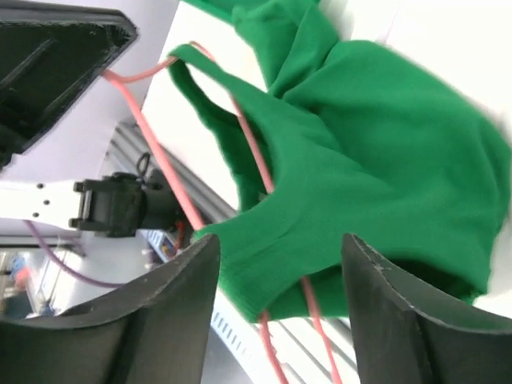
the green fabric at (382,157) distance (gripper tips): 21cm
